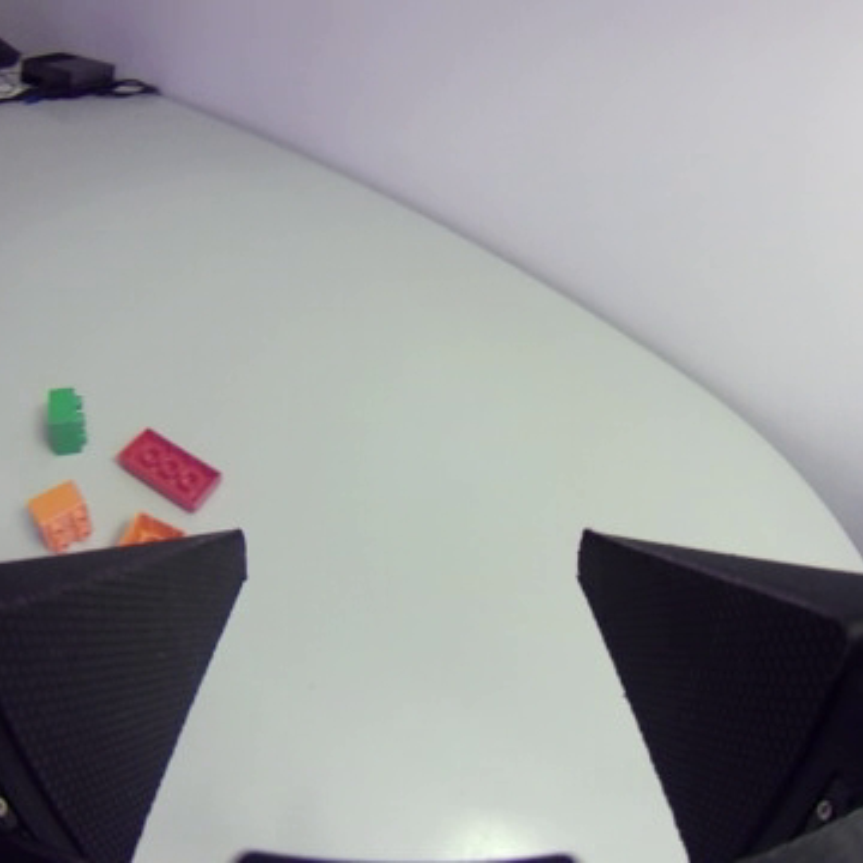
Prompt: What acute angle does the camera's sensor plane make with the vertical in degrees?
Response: 42

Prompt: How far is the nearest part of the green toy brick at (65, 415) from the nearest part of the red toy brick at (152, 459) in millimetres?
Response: 25

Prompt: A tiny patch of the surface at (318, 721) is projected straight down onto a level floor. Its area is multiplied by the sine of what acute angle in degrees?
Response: 90

